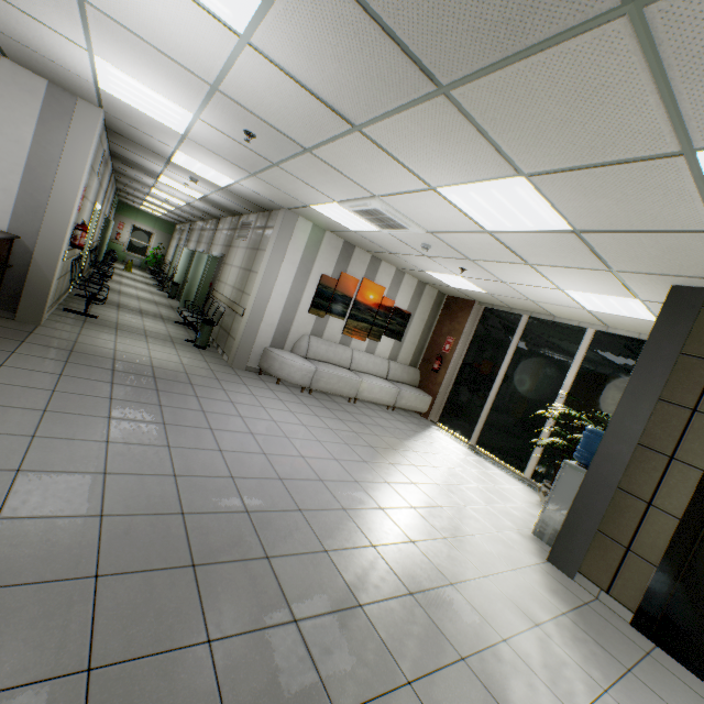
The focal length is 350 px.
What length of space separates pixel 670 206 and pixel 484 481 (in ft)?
15.5

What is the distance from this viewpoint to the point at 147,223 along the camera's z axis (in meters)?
20.6

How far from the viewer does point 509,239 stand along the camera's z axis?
4129 millimetres

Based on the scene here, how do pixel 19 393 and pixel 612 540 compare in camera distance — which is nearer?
pixel 19 393

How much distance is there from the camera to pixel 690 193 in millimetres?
2262

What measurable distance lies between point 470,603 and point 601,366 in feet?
18.3

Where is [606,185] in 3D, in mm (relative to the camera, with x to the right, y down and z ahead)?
(1807, -1183, 2498)

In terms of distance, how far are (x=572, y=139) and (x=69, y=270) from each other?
8597 millimetres

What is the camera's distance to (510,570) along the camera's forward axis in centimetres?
350

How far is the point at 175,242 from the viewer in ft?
64.1

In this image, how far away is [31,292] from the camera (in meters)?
5.18

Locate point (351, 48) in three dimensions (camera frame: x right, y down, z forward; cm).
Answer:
(0, -183, 213)

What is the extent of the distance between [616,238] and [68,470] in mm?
4892

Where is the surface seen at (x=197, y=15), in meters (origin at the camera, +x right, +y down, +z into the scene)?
(-1.03, -2.24, 2.35)

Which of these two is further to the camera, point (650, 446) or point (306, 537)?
point (650, 446)

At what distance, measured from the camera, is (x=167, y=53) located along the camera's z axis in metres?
2.94

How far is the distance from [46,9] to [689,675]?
7.73m

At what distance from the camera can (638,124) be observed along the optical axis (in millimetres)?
1897

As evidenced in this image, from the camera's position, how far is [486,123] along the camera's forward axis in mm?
2332

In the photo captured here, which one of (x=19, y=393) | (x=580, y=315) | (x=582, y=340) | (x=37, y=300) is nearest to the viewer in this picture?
(x=19, y=393)

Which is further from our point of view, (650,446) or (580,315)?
(580,315)

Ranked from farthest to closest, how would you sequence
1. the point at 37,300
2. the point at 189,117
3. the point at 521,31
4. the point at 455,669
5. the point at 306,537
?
the point at 37,300
the point at 189,117
the point at 306,537
the point at 455,669
the point at 521,31

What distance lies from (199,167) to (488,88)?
5.66m
